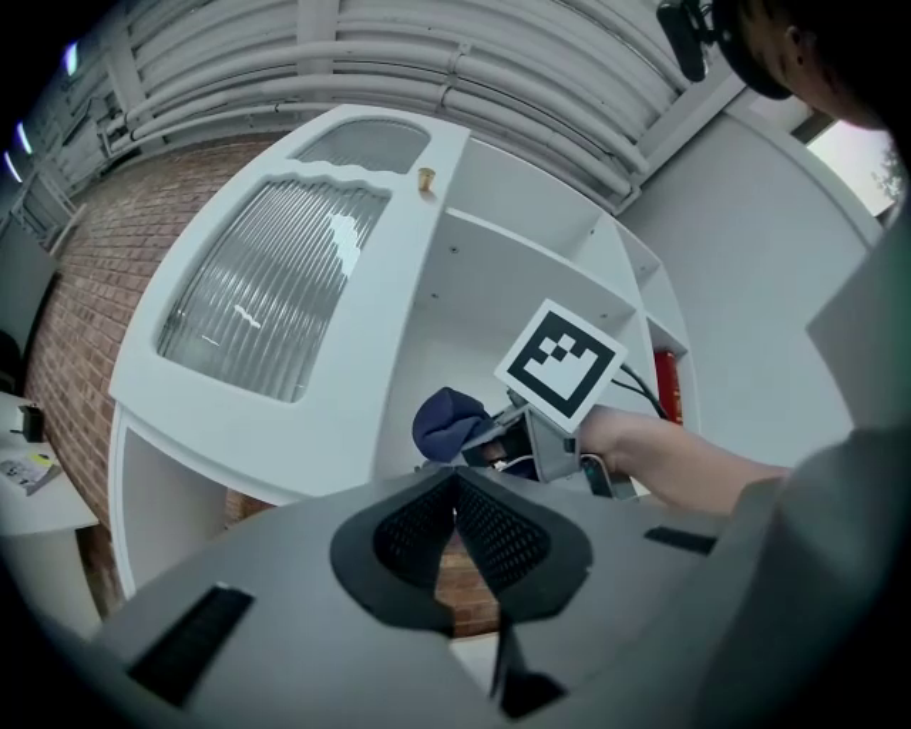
Quick check: width of the dark blue-grey cloth? 0.069 meters
What is the distance between the camera and the dark blue-grey cloth? 0.180 meters
